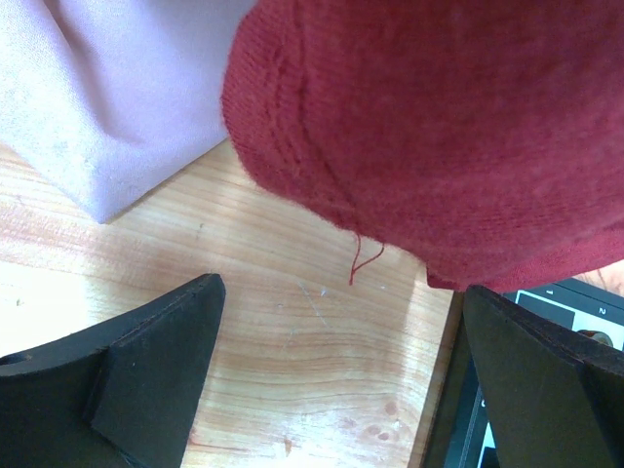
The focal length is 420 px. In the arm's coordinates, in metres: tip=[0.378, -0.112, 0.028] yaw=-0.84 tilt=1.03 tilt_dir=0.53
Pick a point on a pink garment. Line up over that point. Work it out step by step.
Pink garment: at (85, 77)
Where the gripper would land: (327, 290)
Offset right in the image ≈ -0.085 m
Offset up in the image ≈ 0.063 m
Image right, in the arm's axes = (cos(yaw), sin(yaw)) = (cos(-0.84), sin(-0.84)) = (0.667, -0.745)
Image up, in the arm's axes = (-sin(yaw), cos(yaw)) = (0.745, 0.667)
Move = offset right * image right + offset up * image up = -0.085 * (0.667, -0.745) + 0.063 * (0.745, 0.667) = (-0.010, 0.105) m
New position = tip + move = (0.378, -0.112) + (-0.010, 0.105) = (0.368, -0.007) m
Distance to move = sqrt((-0.010)^2 + 0.105^2) = 0.105 m
Lined up to begin with (within 0.02 m)? 0.105 >= 0.02, so no
